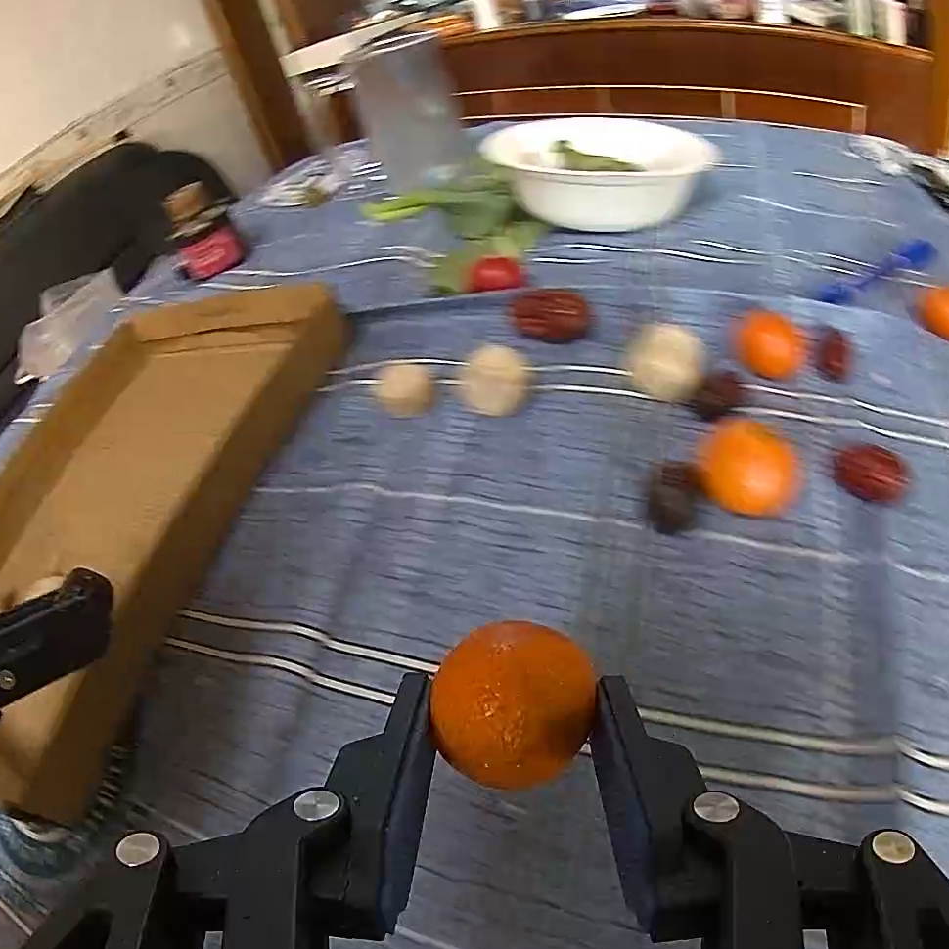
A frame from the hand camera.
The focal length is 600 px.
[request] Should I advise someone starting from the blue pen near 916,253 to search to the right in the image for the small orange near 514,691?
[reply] no
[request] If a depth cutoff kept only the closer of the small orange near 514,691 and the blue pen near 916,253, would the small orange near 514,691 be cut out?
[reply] no
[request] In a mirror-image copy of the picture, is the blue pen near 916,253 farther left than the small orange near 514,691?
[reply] yes
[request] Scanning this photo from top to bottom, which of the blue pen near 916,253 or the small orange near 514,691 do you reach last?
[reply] the small orange
